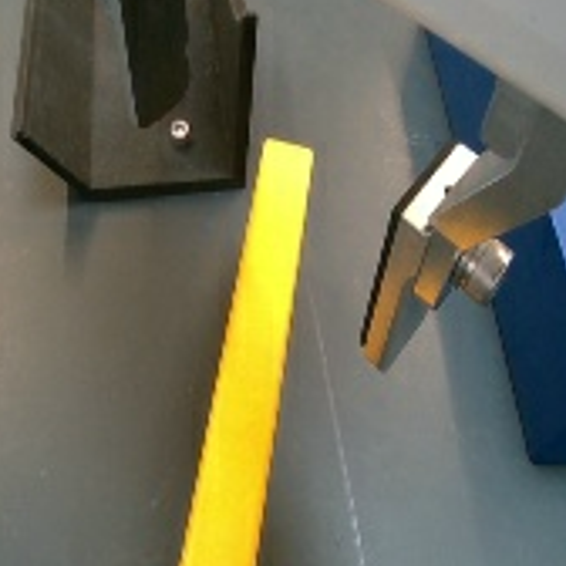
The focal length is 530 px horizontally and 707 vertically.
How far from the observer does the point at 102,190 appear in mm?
250

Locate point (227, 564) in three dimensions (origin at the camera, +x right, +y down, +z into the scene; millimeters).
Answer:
(-15, 57, 139)

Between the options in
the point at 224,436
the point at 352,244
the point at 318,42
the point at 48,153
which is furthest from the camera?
the point at 318,42

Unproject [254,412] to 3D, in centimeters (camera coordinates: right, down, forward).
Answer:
(-0.9, 3.0, 16.0)

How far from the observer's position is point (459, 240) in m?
0.114

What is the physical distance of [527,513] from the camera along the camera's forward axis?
0.701ft

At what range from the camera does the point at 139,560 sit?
0.185 metres

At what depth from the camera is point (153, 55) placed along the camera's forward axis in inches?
6.45

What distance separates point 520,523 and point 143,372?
0.518ft

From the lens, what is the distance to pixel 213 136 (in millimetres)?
273

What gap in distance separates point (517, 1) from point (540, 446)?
0.184 m

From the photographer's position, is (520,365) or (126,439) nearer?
(126,439)

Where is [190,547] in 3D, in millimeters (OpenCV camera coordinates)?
(-25, 54, 140)

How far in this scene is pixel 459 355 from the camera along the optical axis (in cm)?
24.3

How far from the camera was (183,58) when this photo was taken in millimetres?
173

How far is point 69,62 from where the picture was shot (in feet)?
0.879

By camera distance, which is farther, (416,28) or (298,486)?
(416,28)

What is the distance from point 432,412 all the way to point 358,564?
6.0 cm

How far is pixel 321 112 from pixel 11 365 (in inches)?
7.51

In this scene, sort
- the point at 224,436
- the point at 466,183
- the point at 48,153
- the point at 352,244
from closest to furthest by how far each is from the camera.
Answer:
the point at 466,183, the point at 224,436, the point at 48,153, the point at 352,244

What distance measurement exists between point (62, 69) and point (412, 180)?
187 mm

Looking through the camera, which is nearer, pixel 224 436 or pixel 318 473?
pixel 224 436

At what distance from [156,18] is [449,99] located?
20.3 cm
